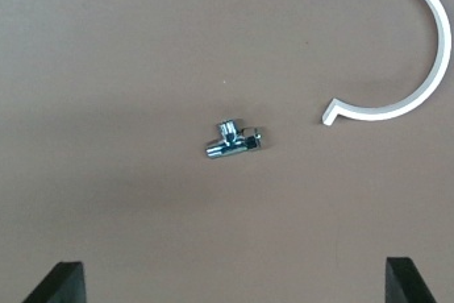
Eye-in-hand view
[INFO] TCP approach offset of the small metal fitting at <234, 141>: 38.4 centimeters
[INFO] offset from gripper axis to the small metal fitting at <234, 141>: 2.8 centimeters to the left and 4.0 centimeters down
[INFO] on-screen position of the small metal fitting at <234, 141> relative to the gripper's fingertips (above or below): above
